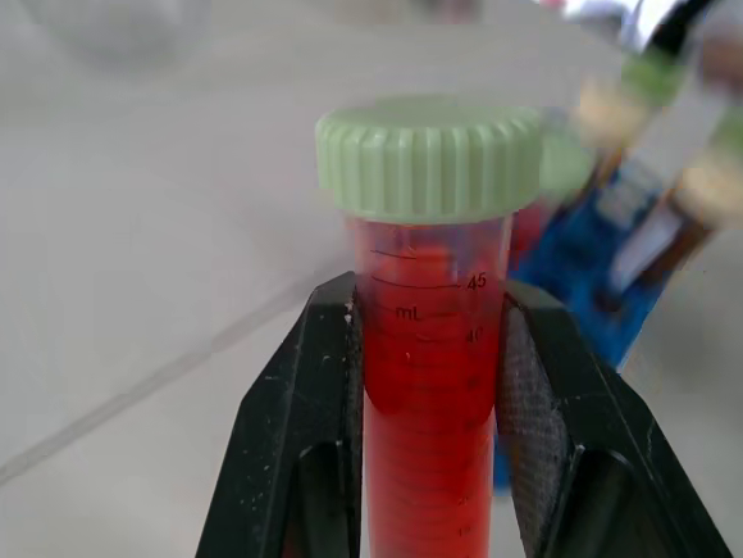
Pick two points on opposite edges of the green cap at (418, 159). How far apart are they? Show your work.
Actual span ≈ 3.3 cm
Opposite edges: (318, 159), (541, 159)
Apparent span = 541 - 318 = 223 px
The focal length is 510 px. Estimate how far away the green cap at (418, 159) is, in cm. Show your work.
Distance from the camera = focal length × actual span / apparent span = 510 × 3.3 / 223 = 7.5 cm
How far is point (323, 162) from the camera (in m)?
0.078
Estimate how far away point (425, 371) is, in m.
0.084
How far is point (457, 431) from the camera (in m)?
0.089
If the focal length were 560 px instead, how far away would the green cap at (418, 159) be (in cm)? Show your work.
Distance from the camera = focal length × actual span / apparent span = 560 × 3.3 / 223 = 8.3 cm
